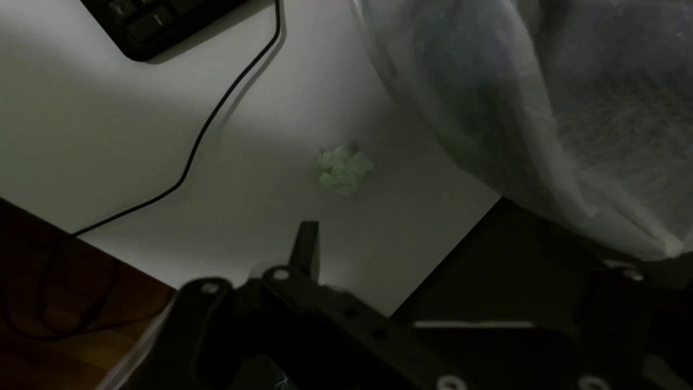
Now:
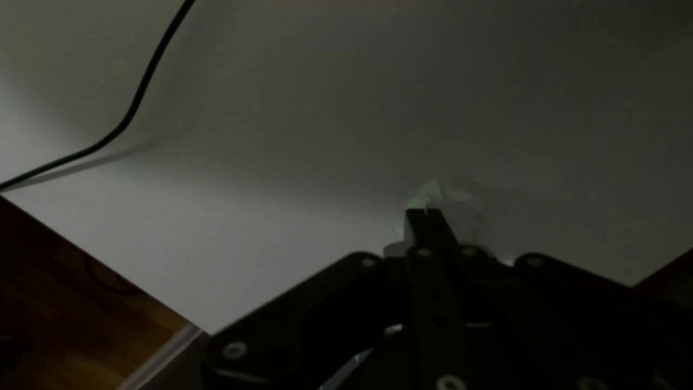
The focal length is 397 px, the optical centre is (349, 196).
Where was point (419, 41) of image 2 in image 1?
[333, 122]
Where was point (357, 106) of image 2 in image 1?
[303, 159]
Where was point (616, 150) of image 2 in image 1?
[439, 166]
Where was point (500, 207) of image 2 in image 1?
[386, 203]
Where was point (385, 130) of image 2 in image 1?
[320, 170]
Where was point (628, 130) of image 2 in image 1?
[442, 155]
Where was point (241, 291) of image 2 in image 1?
[240, 278]
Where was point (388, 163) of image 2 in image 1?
[323, 187]
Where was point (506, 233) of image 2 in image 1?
[391, 218]
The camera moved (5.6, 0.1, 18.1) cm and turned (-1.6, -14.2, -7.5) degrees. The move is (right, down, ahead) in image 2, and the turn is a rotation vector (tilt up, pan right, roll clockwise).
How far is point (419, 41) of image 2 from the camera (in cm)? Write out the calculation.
Same point in image 1: (333, 122)
Lens distortion: small
Without the rotation = (333, 122) rotated by (1.6, 14.2, 7.5) degrees = (444, 114)
Shift in y = 114 − 41 = 73 px
Pixels from centre = 114 − 196 = -82 px
Depth = (focal length × move down − pixels from centre × move ahead) ÷ shift = (397 × 0.1 − (-82) × 18.1) ÷ 73 = (39.7 − (-1484.2)) ÷ 73 = 1523.9 ÷ 73 = 20.9 cm
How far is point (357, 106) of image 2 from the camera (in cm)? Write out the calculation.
Same point in image 1: (303, 159)
Lens distortion: small
Without the rotation = (303, 159) rotated by (1.6, 14.2, 7.5) degrees = (408, 148)
Shift in x = 408 − 357 = 51 px
Pixels from centre = 408 − 349 = 59 px
Depth = (focal length × move right − pixels from centre × move ahead) ÷ shift = (397 × 5.6 − 59 × 18.1) ÷ 51 = (2223.2 − 1067.9) ÷ 51 = 1155.3 ÷ 51 = 22.7 cm
